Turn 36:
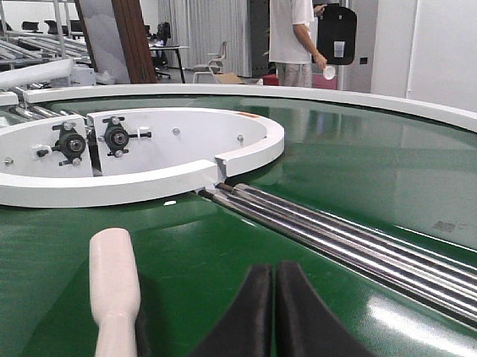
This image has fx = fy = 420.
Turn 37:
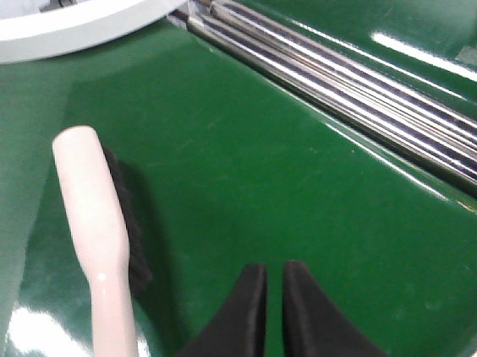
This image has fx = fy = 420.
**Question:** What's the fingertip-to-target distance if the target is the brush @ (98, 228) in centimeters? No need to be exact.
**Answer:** 21 centimeters

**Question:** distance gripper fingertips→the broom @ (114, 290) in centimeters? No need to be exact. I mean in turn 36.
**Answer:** 24 centimeters

